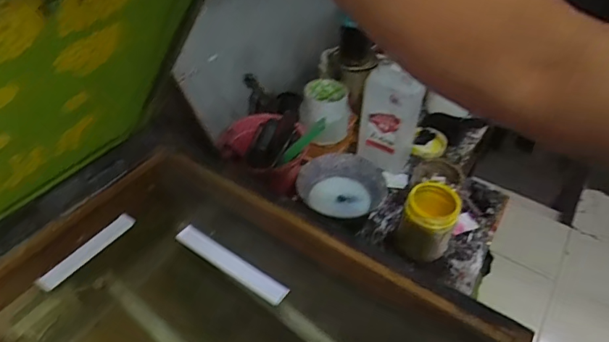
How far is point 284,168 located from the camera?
715 mm

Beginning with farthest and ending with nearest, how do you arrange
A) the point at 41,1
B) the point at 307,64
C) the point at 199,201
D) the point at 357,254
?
the point at 307,64
the point at 199,201
the point at 357,254
the point at 41,1

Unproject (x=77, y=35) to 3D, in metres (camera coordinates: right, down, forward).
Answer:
(-0.162, -0.096, 0.318)

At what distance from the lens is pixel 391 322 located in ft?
1.993

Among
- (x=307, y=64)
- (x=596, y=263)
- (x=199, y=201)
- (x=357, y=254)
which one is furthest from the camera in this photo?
(x=596, y=263)

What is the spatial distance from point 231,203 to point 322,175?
0.677ft

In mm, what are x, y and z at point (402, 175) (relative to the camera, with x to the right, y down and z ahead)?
(195, 9, 885)

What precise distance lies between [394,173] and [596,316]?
117.5 cm

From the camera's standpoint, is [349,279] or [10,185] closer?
[10,185]

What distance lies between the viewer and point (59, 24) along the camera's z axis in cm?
29.5

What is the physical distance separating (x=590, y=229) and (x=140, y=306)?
1703mm

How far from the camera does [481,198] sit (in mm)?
825

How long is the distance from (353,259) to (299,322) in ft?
0.356

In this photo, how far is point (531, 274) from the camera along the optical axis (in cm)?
159.0

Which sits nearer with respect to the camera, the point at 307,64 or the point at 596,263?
the point at 307,64

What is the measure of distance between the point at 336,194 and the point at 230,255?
0.304 m

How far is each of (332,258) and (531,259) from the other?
1.303m

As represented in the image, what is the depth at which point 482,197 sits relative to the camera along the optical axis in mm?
827

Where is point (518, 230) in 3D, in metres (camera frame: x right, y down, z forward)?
(0.790, 0.218, 1.645)

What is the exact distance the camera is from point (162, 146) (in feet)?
2.260

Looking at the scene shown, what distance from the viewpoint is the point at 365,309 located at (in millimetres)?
620

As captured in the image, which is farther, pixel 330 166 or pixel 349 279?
pixel 330 166

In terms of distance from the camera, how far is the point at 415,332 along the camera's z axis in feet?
1.952
